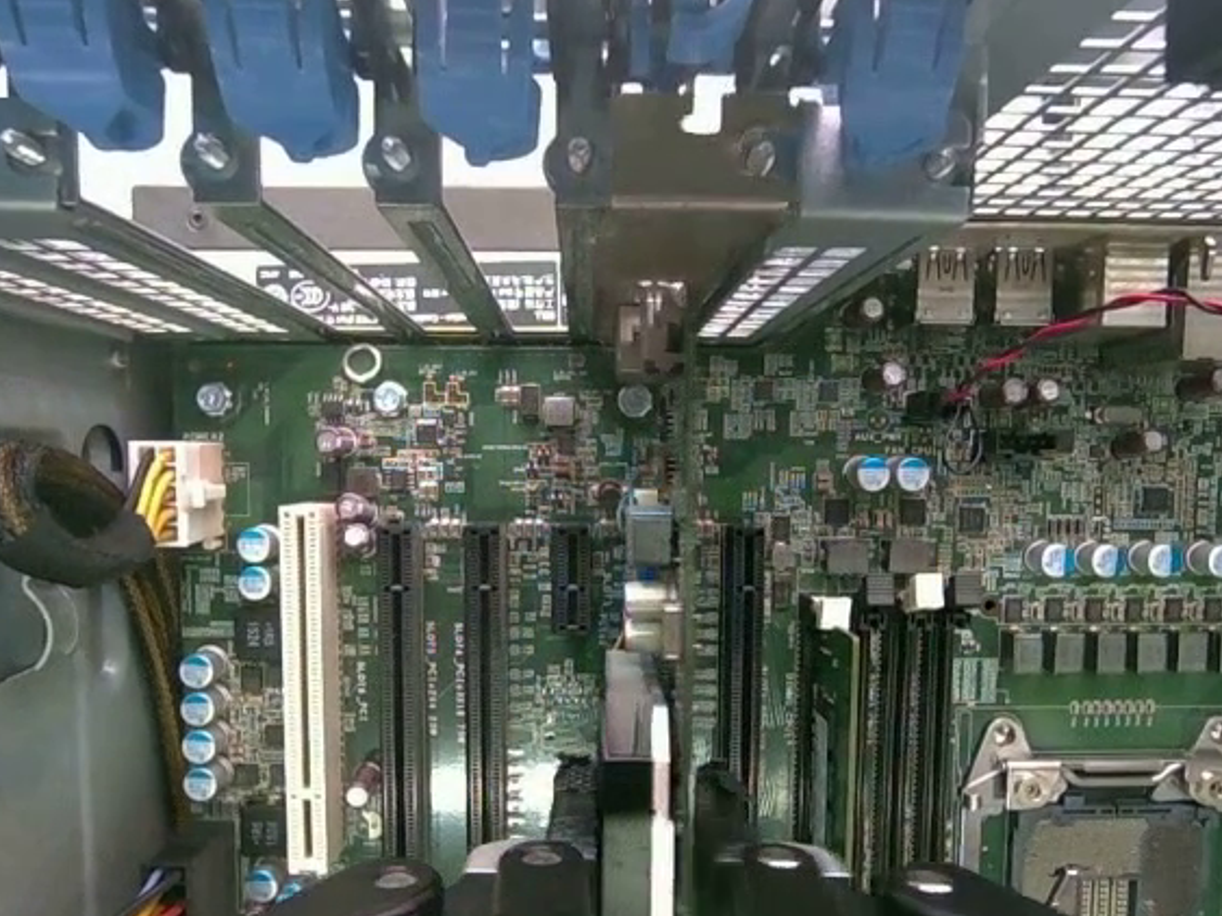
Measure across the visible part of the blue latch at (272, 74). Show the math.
True size ≈ 1.3 cm
Edges: (220, 84), (350, 60)
Size in pixels = √((350 − 220)² + (84 − 60)²) = 132 px
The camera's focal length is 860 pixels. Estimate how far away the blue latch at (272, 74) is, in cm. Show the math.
Depth = focal length × true size / size in pixels = 860 × 1.3 / 132 = 8.5 cm
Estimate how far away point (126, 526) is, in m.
0.164
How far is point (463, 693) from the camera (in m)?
0.209
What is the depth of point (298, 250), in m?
0.119
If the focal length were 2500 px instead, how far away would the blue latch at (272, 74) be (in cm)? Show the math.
Depth = focal length × true size / size in pixels = 2500 × 1.3 / 132 = 24.6 cm
